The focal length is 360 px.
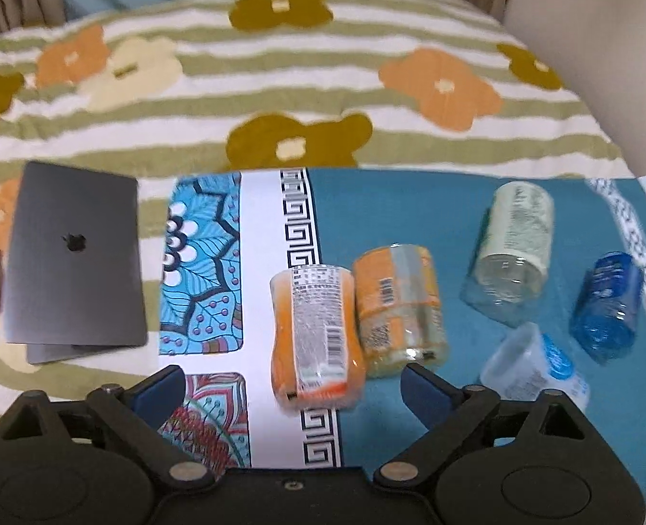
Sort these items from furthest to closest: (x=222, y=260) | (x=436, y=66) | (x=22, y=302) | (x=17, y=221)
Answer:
1. (x=436, y=66)
2. (x=17, y=221)
3. (x=22, y=302)
4. (x=222, y=260)

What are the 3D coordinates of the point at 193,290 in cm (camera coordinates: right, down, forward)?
(-10.2, 2.1, 26.9)

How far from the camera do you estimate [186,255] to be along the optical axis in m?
0.281

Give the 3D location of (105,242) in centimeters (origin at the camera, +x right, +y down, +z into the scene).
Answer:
(-31.7, -3.4, 45.4)

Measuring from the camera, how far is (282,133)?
0.594 meters

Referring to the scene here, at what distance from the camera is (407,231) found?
0.307 meters

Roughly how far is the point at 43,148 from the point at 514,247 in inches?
32.89

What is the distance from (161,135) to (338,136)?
1.053ft

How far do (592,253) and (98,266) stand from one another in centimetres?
62.8

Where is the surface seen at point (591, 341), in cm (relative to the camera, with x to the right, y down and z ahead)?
(25.4, 6.8, 25.9)

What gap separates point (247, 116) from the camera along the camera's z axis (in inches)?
23.99

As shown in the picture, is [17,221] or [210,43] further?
[210,43]

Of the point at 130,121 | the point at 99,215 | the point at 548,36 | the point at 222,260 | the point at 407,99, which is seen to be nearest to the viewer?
the point at 222,260

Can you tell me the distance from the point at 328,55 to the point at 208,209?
580mm

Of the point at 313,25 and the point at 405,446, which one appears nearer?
the point at 405,446

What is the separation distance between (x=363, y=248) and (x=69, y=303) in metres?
0.376

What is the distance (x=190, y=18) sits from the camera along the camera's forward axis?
0.721 meters

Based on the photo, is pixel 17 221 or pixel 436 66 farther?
pixel 436 66

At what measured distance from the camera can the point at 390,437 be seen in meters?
0.234

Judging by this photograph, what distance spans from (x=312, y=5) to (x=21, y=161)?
0.805 meters

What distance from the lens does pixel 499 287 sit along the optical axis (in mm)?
264

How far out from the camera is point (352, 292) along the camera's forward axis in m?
0.234

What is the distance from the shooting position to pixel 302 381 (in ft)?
0.638
